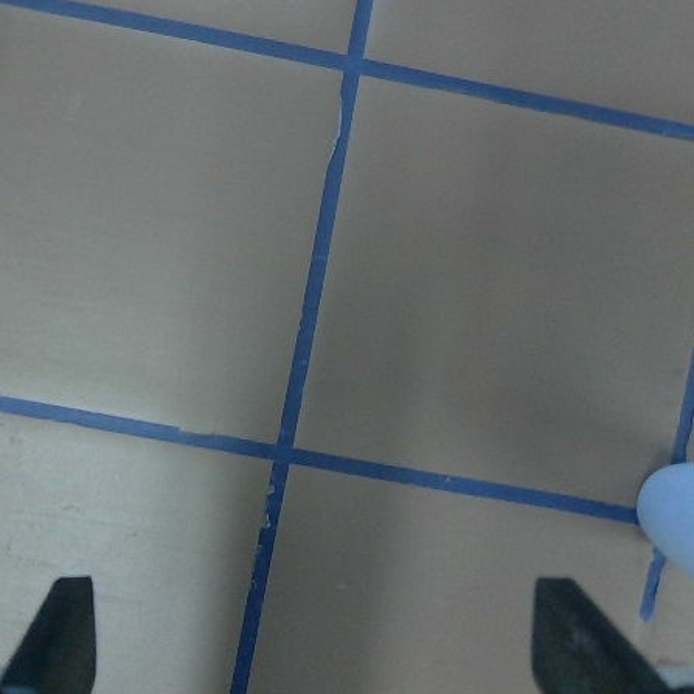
fingertip-to-cup at (x=691, y=503) lateral offset - right 22 centimeters
tool tip to the cup at (x=691, y=503) along axis - 22 centimeters
